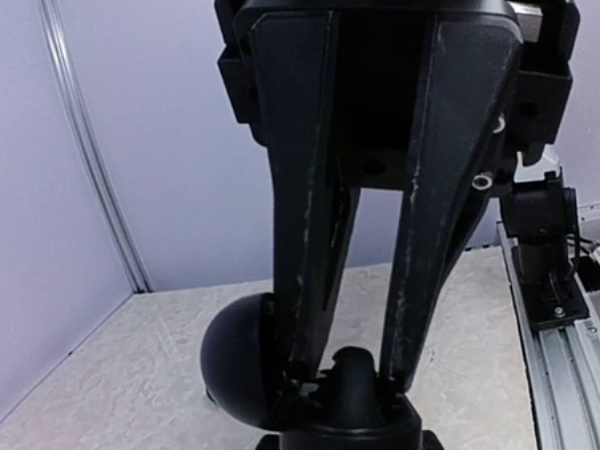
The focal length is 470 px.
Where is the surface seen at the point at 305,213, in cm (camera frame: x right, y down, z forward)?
(0.1, -0.2, 8.8)

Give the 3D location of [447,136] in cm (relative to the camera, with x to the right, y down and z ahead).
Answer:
(2.8, -1.7, 8.6)

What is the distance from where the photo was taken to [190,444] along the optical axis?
0.45 meters

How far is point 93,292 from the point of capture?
0.87 metres

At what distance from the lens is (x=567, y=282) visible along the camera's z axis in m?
0.49

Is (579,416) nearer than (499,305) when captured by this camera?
Yes

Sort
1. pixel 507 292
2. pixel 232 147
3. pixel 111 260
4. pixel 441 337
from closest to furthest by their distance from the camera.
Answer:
pixel 441 337
pixel 507 292
pixel 232 147
pixel 111 260

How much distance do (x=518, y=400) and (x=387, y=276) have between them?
13.03 inches

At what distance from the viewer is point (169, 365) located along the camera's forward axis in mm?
624

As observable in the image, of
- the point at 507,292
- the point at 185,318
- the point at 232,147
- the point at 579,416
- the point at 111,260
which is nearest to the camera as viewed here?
the point at 579,416

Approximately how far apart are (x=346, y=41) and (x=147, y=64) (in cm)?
80.6

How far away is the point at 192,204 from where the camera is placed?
892 millimetres

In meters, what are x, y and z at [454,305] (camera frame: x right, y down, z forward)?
(0.191, 0.101, 0.557)

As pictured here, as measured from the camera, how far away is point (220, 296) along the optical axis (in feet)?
2.62

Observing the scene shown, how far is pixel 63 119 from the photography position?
33.59 inches

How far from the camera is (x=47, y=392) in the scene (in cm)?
62.8

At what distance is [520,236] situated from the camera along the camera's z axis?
484mm

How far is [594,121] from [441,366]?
47.2 cm

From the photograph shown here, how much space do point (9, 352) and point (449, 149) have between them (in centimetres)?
80.2

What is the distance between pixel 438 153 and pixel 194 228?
0.86 metres

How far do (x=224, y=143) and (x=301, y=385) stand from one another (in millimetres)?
777

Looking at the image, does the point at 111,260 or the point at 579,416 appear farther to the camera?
the point at 111,260

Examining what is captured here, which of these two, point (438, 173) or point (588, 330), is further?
point (588, 330)
